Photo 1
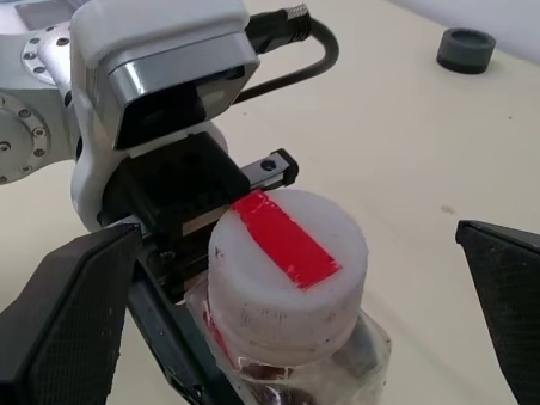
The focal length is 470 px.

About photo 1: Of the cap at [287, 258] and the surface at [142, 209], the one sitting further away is the surface at [142, 209].
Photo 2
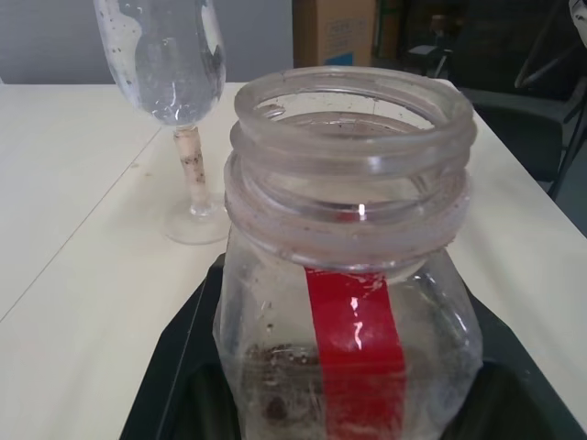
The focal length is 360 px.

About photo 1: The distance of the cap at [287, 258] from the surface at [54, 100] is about 14 cm.
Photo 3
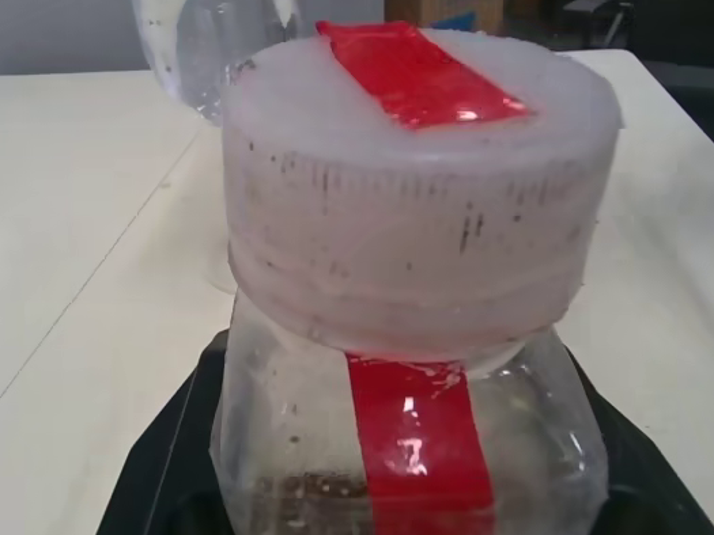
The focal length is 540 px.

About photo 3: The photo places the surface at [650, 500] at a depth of 6 cm.
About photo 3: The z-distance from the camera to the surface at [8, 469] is 21 cm.
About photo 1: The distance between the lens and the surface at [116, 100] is 12 cm.
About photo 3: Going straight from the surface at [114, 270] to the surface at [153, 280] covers 3 cm.
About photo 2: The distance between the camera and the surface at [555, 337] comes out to 21 cm.
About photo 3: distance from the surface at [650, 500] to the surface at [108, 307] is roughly 28 cm
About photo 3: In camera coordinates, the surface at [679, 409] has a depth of 22 cm.
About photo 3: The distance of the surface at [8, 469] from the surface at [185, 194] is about 22 cm.
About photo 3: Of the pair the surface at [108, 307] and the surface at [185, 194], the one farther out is the surface at [185, 194].
